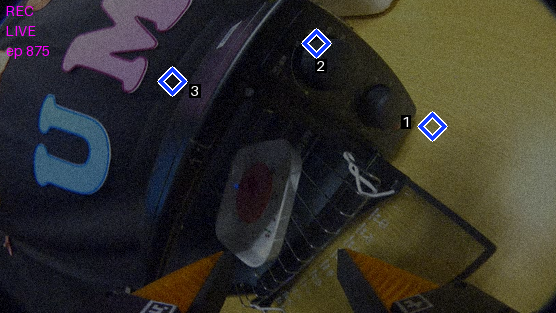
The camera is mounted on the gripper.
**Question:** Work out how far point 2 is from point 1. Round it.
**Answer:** 0.17 meters

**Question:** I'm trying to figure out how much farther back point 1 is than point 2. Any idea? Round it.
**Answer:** 0.09 meters

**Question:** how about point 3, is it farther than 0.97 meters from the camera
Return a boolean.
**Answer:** False

